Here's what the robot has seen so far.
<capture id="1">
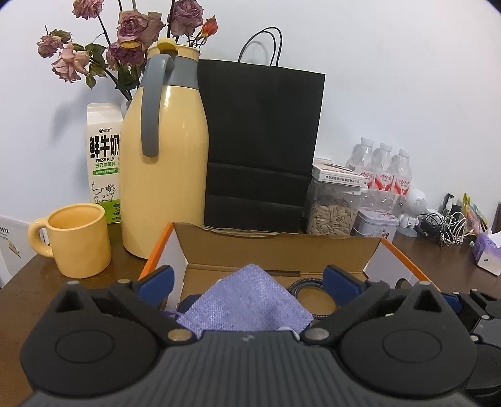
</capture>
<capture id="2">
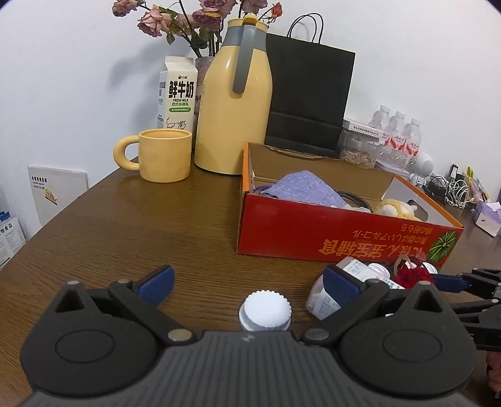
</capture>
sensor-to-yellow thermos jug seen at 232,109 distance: 0.39 m
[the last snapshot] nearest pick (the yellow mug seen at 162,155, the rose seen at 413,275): the rose
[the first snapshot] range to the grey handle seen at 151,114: 0.23 m
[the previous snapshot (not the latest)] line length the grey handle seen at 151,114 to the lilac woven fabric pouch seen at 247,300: 0.22 m
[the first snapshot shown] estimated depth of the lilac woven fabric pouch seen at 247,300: 0.22 m
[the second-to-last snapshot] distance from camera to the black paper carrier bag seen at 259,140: 0.42 m
